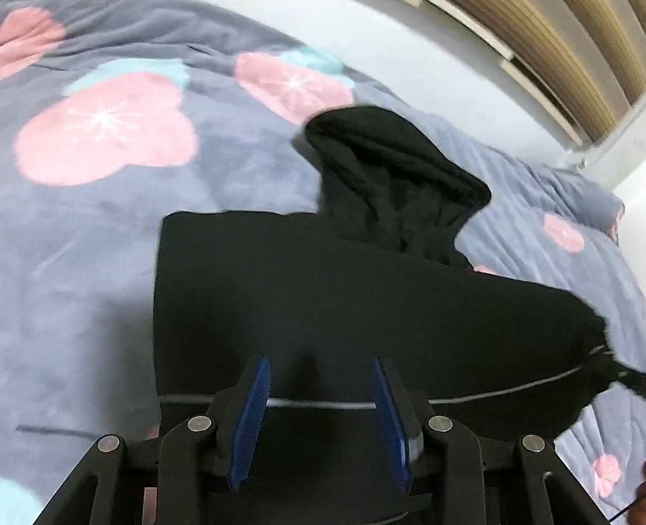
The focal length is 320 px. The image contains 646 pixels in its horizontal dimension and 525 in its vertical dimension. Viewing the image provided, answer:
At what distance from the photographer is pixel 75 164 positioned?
0.237m

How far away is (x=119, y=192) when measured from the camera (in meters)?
0.249

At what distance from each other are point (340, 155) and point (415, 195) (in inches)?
4.73

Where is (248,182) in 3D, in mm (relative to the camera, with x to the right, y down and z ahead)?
(-81, -87, 330)

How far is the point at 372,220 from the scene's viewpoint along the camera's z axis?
354 millimetres

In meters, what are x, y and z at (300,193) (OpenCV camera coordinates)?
(-0.026, -0.080, 0.357)

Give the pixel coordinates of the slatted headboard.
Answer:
[559, 17]

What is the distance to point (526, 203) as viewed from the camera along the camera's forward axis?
0.641 metres

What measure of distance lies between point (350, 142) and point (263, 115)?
0.426ft

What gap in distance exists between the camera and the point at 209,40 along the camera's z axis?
1.393ft

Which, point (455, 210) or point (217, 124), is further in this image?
point (455, 210)

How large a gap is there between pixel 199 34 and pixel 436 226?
1.664 ft

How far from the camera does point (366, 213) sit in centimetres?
35.6

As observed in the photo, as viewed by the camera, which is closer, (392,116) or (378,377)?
(378,377)

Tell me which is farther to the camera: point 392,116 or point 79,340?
point 392,116

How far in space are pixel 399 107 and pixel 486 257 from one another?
0.326 meters

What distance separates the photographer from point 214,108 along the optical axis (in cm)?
36.5

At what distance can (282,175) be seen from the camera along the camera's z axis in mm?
358
